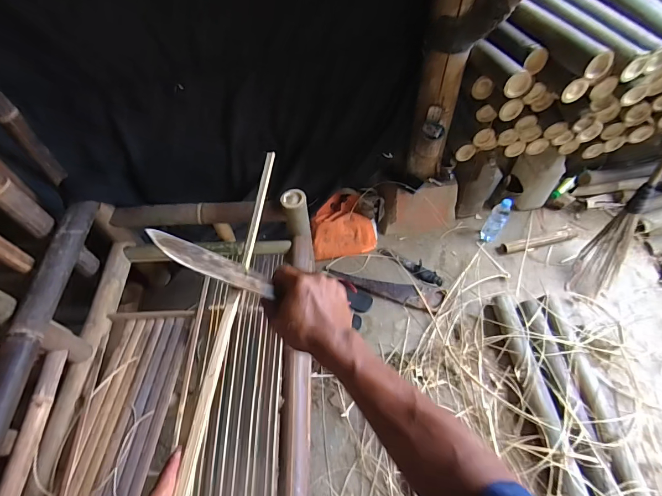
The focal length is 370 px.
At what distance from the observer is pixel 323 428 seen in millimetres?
1200

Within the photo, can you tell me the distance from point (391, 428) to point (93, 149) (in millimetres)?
1418

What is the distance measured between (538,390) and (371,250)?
712mm

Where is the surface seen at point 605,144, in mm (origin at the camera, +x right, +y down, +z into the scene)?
(939, -354, 1290)

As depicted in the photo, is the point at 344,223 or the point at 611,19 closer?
the point at 611,19

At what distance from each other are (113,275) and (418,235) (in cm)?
110.4

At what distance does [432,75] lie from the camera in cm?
108.1

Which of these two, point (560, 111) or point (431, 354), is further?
point (431, 354)

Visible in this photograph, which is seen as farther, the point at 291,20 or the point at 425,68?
the point at 291,20

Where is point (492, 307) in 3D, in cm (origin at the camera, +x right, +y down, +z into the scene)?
(57.5, 21.5, 133.9)

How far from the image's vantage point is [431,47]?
3.338ft

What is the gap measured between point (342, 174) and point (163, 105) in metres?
0.704

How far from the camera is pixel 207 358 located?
1027mm

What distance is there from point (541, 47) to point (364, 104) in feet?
1.894

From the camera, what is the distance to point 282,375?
99.7 centimetres

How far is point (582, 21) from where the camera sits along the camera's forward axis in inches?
40.41

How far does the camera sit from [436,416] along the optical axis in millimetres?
370

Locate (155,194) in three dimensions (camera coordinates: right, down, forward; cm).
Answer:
(-66.9, -20.2, 141.1)

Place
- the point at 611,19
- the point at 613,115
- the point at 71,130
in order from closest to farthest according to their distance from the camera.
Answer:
the point at 611,19
the point at 613,115
the point at 71,130

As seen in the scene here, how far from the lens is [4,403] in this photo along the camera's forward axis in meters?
0.796

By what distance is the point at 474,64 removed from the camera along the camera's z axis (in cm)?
105.6

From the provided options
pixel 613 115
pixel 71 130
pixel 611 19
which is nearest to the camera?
pixel 611 19

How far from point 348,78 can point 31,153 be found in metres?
1.013
